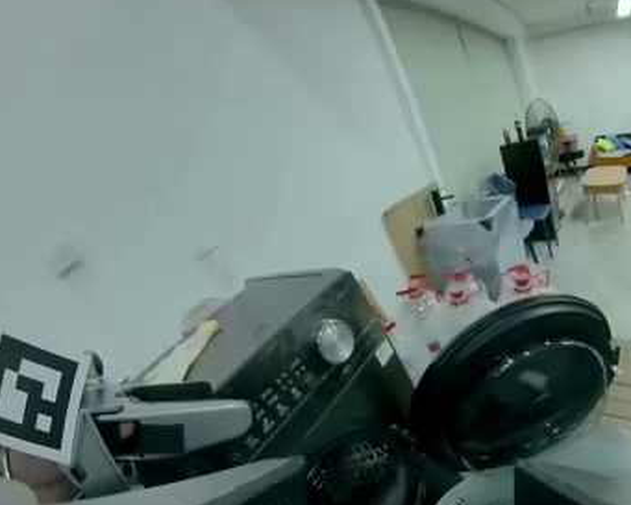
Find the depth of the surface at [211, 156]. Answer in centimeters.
117.8 centimeters
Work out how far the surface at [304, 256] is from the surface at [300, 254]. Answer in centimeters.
2.1 centimeters
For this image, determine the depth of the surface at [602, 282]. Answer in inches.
54.3 inches
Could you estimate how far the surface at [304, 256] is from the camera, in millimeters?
1357 millimeters
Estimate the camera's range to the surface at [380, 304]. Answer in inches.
62.0 inches
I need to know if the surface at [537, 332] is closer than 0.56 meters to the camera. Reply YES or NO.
YES
